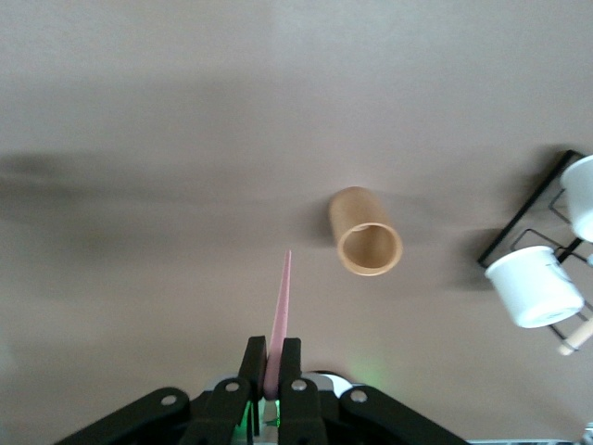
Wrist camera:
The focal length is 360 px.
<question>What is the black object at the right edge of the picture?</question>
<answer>A wire rack</answer>
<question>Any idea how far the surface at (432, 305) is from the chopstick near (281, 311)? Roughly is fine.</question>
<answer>Approx. 54 cm.</answer>
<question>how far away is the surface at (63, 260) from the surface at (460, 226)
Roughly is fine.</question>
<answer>Approx. 67 cm.</answer>
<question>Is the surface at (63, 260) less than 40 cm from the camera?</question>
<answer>No.</answer>
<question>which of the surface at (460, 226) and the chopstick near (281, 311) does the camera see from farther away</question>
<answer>The surface at (460, 226).</answer>
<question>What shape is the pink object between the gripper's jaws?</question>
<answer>Long and thin, tapering to a point</answer>
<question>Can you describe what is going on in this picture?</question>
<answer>A black gripper at the bottom holds a thin, pointed pink stick over a plain greyish surface. A tan wooden cup lies on its side near the middle, with its open end facing the gripper. On the right, white cups hang on a black wire rack.</answer>
